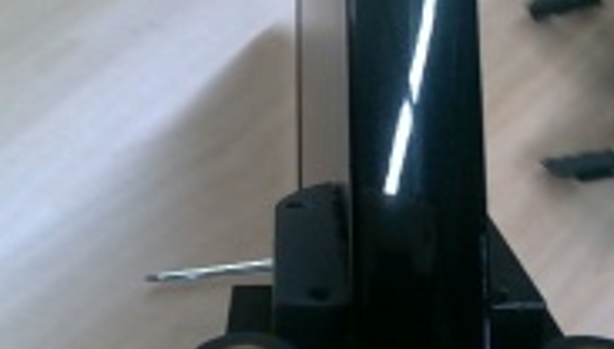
1. How far back from the lens is point [575, 95]? In inches, please. Round it. Format: JSON
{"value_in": 18}
2. How do point [498, 122] and point [75, 98] compare, which is closer to the camera? Format: JSON
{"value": "point [75, 98]"}
3. Which is closer: point [551, 142], point [8, 105]? Format: JSON
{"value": "point [8, 105]"}
4. How far is point [551, 142] to point [169, 129]? In inches, please. Round it. Format: JSON
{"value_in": 9}
5. I'd like the distance from the camera to point [169, 129]. In inches, please. Round it. Format: JSON
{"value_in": 15}
